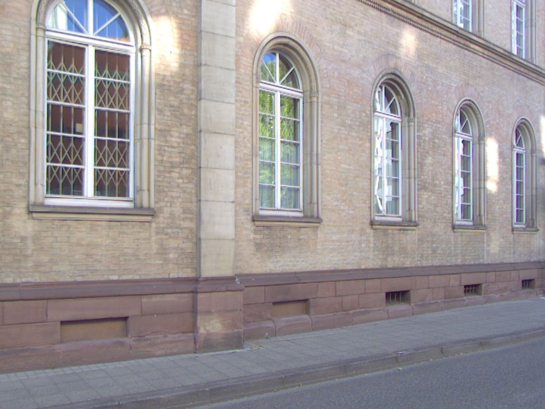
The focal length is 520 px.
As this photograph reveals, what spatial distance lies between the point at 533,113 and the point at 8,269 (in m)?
14.6

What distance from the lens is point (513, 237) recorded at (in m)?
14.4

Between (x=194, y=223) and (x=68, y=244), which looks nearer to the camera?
(x=68, y=244)

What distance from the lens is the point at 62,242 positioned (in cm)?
583

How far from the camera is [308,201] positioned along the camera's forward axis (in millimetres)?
8910

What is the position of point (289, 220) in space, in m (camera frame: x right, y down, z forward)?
(0.25, 0.25, 8.48)

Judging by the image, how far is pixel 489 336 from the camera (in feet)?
29.1

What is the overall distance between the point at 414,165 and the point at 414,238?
1.45m

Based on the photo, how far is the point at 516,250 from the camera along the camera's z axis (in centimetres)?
1460

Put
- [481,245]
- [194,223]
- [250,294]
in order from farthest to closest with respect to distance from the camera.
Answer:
[481,245], [250,294], [194,223]

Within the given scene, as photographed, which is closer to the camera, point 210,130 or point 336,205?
point 210,130

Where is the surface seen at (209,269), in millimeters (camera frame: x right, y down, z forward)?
(-860, 841, 6895)

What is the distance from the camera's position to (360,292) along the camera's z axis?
9632 millimetres

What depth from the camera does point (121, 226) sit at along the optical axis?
630 centimetres

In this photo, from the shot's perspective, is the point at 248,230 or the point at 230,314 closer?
the point at 230,314

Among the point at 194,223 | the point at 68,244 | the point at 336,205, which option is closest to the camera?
the point at 68,244

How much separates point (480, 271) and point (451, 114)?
3618 mm

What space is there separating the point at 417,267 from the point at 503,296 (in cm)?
373

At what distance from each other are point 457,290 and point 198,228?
7.47 metres

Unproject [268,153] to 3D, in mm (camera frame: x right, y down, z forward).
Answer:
(-97, -800, 8723)

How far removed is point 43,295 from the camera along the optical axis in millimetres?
5612

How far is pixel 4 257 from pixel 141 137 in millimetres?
2157

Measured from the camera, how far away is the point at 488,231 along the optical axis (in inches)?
530
